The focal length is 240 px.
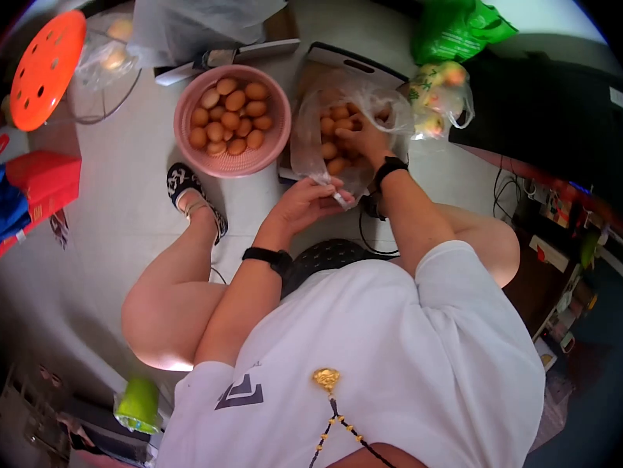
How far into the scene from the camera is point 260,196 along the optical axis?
666 mm

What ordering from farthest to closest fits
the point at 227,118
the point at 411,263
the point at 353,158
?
the point at 353,158
the point at 227,118
the point at 411,263

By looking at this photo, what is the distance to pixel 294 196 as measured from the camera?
0.40 meters

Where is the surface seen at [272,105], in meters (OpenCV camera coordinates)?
(-0.094, -0.321, 0.529)

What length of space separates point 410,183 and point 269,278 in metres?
0.27

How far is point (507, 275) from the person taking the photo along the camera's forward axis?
0.998 ft

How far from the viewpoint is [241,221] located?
68.6cm

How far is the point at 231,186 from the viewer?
63.4 cm

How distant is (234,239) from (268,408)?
0.60 m

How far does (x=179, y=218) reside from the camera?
0.60 metres

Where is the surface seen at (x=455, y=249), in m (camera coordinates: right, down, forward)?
(0.182, 0.016, 0.264)

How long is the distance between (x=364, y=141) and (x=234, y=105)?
29.6cm

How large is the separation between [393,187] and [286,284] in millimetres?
239

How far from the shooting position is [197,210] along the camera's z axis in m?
0.55

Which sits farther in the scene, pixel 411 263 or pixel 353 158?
pixel 353 158

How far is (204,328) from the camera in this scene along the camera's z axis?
0.28m

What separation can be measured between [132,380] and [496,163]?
2.03 meters

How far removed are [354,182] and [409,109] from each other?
19.3 cm

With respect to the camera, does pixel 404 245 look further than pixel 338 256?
No

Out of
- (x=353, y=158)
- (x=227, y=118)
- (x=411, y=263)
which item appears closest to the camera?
(x=411, y=263)

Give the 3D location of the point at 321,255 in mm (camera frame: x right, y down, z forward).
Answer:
(28, 62, 693)

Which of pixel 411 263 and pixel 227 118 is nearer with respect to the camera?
pixel 411 263

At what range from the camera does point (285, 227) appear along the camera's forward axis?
15.79 inches
